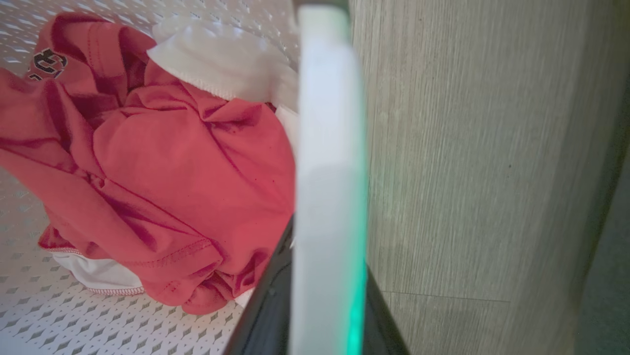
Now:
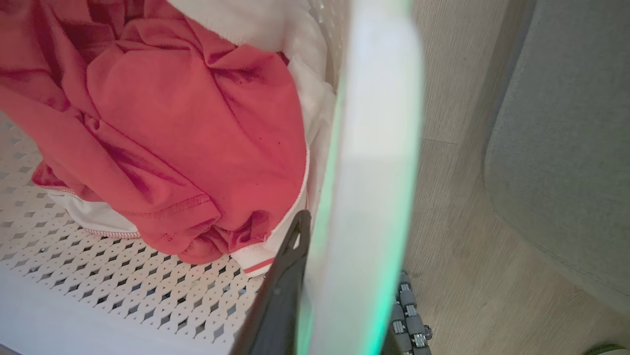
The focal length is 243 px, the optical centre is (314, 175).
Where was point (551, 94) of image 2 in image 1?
out of view
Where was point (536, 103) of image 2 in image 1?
out of view
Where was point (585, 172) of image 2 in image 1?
out of view
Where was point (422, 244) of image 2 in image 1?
out of view
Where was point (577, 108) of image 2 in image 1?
out of view
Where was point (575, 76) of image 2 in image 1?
out of view
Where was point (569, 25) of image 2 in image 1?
out of view
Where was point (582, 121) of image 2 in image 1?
out of view
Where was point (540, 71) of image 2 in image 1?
out of view
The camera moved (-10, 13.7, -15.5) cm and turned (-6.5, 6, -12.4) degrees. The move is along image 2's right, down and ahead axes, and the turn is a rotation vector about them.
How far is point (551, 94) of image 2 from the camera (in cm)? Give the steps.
Match in image 1: out of view, so can't triangulate
Depth ≈ 20.0 cm
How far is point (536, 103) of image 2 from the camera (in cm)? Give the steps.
Match in image 1: out of view, so can't triangulate
Depth ≈ 21.4 cm
